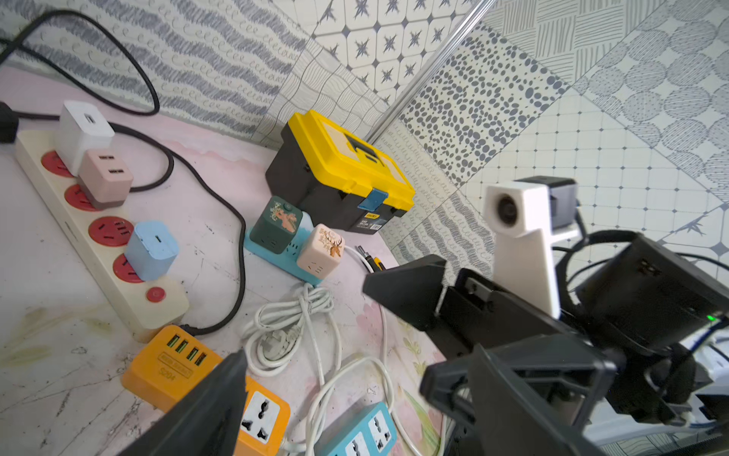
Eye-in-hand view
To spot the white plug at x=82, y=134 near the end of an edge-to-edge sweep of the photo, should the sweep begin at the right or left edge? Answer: right
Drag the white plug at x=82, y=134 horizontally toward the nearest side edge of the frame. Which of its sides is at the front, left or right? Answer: left
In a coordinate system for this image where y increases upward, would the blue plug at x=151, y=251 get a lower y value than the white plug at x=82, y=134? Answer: yes
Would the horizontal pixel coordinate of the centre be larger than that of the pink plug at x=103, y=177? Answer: yes
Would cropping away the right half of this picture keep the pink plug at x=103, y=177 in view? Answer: yes
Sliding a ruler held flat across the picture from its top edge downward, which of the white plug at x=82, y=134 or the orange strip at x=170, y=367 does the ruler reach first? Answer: the white plug
